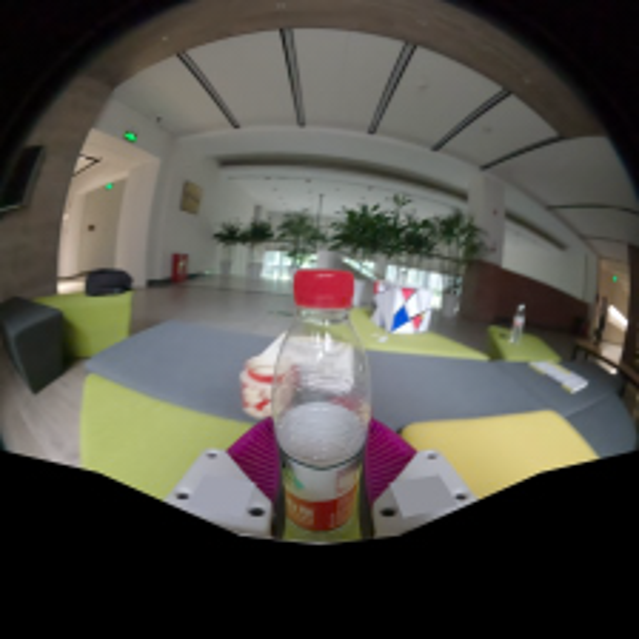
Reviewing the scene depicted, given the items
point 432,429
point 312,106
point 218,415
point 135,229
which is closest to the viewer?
point 432,429

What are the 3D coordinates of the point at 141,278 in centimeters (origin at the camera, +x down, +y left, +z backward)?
(-75.3, 331.3, -370.3)

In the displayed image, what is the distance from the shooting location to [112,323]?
1127 millimetres

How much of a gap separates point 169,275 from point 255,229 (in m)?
2.410

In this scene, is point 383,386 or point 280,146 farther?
point 280,146

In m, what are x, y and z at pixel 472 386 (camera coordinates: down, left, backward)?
(0.195, -0.438, -0.603)

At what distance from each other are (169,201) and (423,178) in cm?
556.5

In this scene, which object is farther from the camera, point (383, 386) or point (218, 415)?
point (383, 386)

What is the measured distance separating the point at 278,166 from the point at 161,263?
347.4cm

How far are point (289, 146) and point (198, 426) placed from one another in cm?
535.1

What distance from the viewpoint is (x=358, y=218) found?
11.928 feet

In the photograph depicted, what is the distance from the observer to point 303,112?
9.651 ft

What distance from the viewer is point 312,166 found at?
507.9 centimetres

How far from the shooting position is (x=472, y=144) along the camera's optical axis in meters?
2.724

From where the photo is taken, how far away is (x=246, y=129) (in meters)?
3.422

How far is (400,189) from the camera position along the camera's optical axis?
563.5cm

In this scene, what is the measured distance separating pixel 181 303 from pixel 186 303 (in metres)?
0.081

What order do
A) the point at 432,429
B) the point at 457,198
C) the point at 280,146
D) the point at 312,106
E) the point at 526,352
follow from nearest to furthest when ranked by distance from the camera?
the point at 432,429, the point at 526,352, the point at 312,106, the point at 280,146, the point at 457,198

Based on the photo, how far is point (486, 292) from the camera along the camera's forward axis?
4115 millimetres

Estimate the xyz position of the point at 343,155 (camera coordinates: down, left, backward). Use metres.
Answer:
(-3.419, -0.498, -4.406)

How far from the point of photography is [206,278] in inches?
225.01

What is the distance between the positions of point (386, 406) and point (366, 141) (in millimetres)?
4729

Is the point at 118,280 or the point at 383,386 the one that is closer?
the point at 383,386
